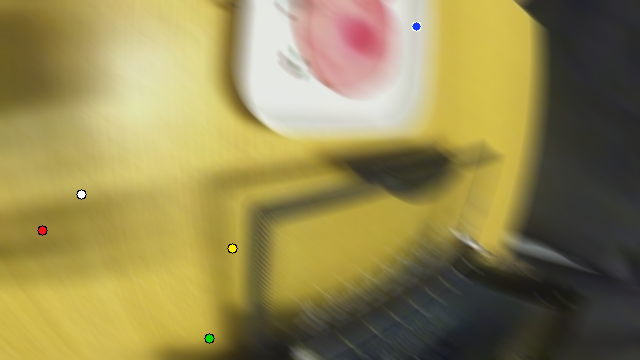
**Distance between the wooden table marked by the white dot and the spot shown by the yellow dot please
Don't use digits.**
nine centimetres

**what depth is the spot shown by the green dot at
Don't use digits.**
eighteen centimetres

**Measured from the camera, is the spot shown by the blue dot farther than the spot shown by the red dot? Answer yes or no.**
yes

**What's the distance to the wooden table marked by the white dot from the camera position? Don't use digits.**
eleven centimetres

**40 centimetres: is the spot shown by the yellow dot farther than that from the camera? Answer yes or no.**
no

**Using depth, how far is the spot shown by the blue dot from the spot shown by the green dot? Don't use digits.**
twenty-eight centimetres

